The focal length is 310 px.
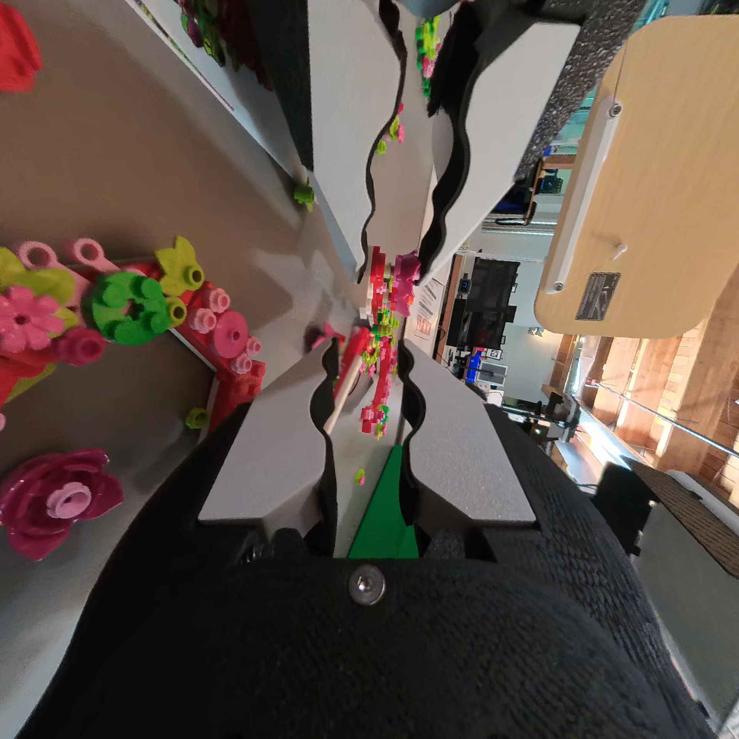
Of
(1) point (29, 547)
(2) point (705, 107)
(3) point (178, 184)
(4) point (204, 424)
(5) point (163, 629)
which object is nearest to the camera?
(5) point (163, 629)

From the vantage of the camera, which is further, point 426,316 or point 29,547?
point 426,316

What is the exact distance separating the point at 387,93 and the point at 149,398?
115mm

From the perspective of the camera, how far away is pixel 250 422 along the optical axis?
3.46 inches

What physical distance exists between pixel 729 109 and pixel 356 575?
0.579 meters

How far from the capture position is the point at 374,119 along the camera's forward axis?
9.4 cm

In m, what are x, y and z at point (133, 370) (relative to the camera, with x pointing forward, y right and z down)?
(0.090, -0.069, 0.000)

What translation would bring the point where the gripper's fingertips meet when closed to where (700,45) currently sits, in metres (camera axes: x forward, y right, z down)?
(0.162, 0.337, -0.317)

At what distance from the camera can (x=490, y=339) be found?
10.962ft

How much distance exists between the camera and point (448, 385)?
10.3 centimetres

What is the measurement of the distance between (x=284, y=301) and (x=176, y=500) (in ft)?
0.333

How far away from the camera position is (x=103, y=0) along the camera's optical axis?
2.68 inches

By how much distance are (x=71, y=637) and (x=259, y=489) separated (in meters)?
0.082

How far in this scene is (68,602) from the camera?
0.284 ft

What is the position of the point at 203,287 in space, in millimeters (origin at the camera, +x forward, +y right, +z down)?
(93, -50, -25)

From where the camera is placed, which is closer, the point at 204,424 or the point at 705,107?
the point at 204,424

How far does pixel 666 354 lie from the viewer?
14.615ft

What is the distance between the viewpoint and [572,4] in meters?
0.076

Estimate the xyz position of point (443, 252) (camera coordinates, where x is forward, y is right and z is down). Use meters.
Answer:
(0.137, 0.033, -0.052)

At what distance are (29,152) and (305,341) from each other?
0.389ft

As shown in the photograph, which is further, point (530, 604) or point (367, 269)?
point (367, 269)

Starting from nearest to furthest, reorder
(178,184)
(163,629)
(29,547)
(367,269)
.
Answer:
(163,629) → (29,547) → (178,184) → (367,269)

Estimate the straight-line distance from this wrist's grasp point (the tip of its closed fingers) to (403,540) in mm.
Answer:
277

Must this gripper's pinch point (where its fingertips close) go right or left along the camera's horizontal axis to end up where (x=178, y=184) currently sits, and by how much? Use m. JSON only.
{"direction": "left", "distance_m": 0.056}

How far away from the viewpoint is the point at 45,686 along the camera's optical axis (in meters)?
0.086

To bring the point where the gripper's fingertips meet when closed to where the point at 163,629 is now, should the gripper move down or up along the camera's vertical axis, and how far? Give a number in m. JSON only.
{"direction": "down", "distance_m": 0.052}

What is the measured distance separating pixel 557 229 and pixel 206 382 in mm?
468
